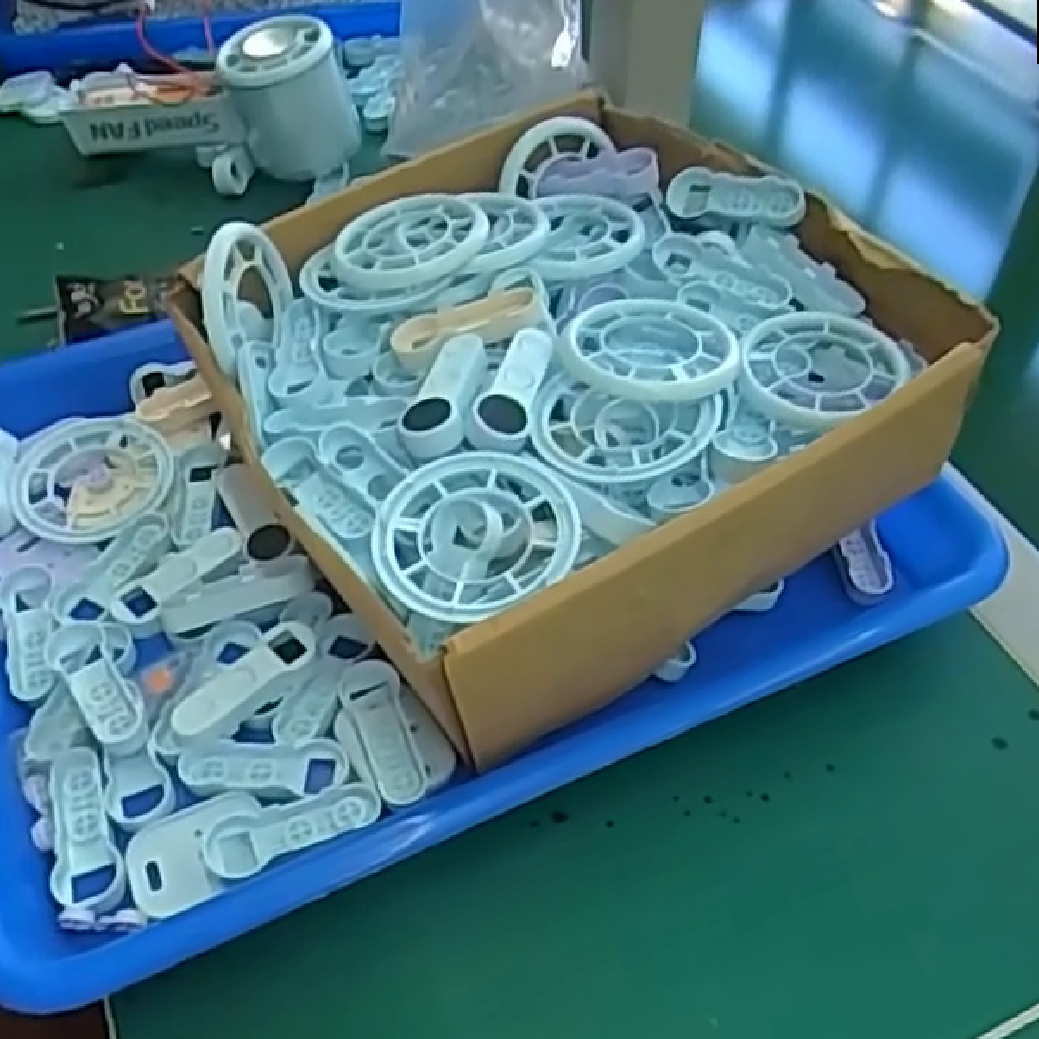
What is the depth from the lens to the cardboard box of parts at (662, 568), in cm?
36.0
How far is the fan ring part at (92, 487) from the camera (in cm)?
39.1
